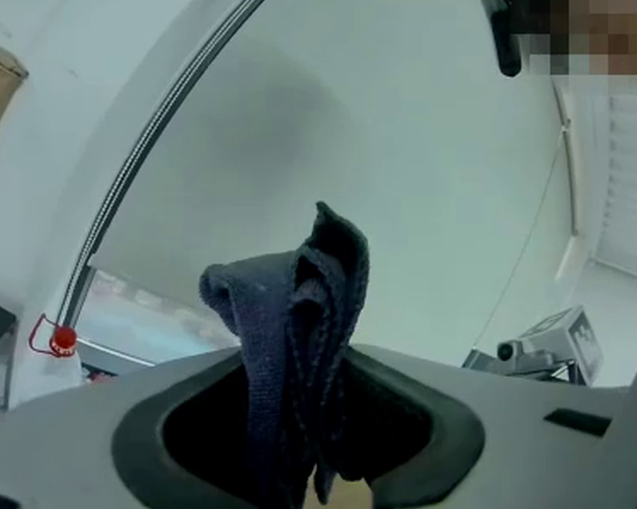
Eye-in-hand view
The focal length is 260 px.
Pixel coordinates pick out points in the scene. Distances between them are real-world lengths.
Going straight from the spot at (208, 162) to the spot at (447, 113) covers 0.71 m.
From the lens, the spot at (505, 315) is about 1.53 m away.
Between the spot at (65, 143) and the spot at (92, 225), the one closer to the camera is the spot at (65, 143).
The spot at (101, 82) has a depth from the camera of 0.15 m.
Taking depth into account, the spot at (505, 315) and the spot at (101, 82) are 2.07 m apart.
Taking depth into account, the spot at (65, 143) and the spot at (92, 225) are 0.27 m apart.
